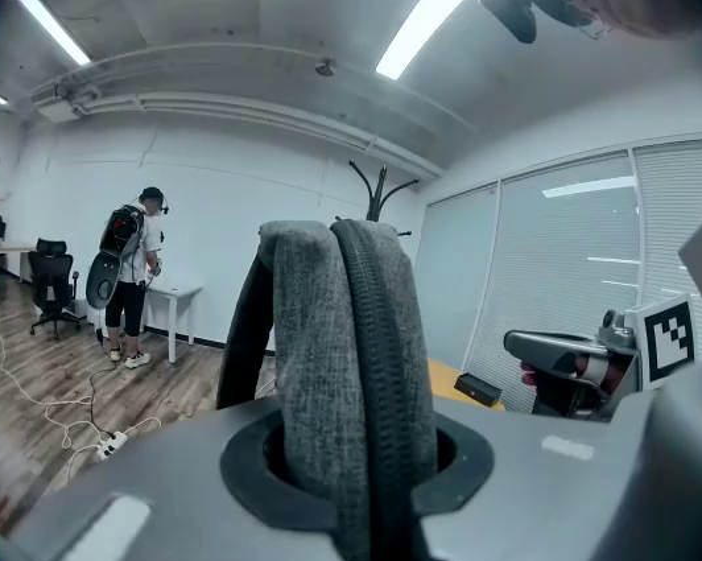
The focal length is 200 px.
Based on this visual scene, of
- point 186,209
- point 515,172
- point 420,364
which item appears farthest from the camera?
point 186,209

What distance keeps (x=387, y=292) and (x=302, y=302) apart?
29mm

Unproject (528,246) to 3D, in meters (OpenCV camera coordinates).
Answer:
(1.278, -0.261, 1.153)

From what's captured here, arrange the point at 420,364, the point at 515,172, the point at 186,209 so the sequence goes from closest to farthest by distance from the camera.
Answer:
the point at 420,364
the point at 515,172
the point at 186,209

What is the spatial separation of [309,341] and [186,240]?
2.606 m

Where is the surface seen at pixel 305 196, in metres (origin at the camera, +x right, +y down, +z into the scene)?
(-0.534, -1.002, 2.229)

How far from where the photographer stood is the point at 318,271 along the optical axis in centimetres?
6.9

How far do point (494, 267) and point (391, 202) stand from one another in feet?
5.235

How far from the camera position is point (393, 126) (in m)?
2.142

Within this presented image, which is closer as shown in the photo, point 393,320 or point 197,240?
point 393,320

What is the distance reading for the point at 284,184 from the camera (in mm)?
2140

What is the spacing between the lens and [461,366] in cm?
148.0

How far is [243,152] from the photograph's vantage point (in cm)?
195.0

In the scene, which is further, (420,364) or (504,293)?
(504,293)

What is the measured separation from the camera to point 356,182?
2.398 m

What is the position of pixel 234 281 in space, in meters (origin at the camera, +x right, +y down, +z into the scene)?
(-1.322, 0.006, 2.063)

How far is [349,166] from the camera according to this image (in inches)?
92.48

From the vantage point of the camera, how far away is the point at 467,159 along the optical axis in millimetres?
1804

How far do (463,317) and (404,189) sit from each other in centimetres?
189.3

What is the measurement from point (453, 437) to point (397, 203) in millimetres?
2810

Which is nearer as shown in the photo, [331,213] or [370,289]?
[370,289]

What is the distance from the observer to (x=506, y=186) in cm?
136.4

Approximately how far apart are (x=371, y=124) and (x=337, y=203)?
3.535 ft
